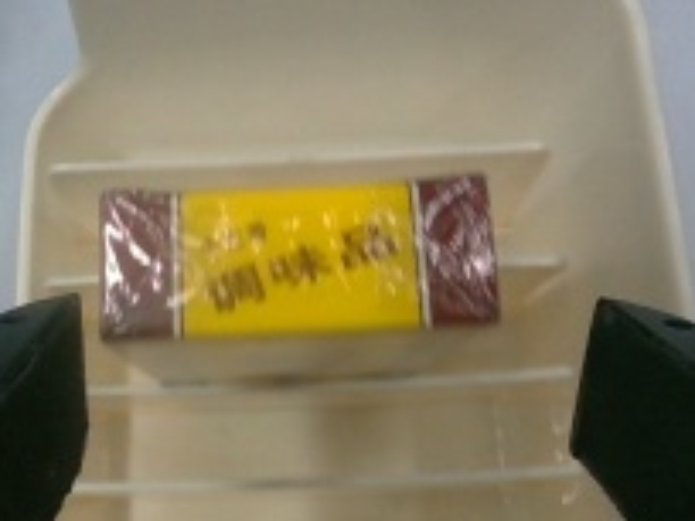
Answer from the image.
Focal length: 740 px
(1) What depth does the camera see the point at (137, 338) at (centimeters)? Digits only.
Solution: 10.4
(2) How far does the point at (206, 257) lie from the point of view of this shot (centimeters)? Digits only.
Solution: 10.7
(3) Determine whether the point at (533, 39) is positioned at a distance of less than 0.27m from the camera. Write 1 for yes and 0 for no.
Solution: 1
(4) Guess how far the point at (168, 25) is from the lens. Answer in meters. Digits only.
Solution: 0.176
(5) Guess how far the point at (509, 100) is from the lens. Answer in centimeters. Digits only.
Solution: 19.8
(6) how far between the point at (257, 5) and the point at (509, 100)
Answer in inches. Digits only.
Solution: 2.7
